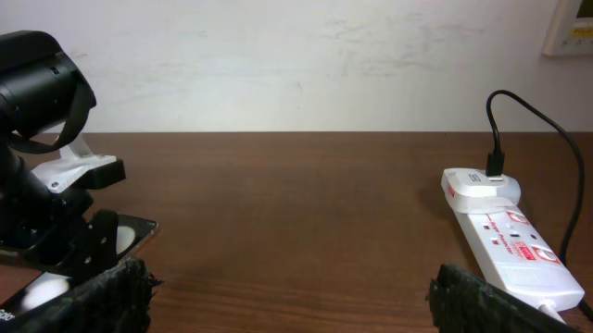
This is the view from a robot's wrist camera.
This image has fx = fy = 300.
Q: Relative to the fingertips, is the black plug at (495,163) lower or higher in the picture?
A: higher
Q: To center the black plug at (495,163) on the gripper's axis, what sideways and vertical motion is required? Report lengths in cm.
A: right by 22.3cm; down by 6.4cm
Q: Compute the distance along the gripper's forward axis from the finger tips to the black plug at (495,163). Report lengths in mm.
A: 233mm
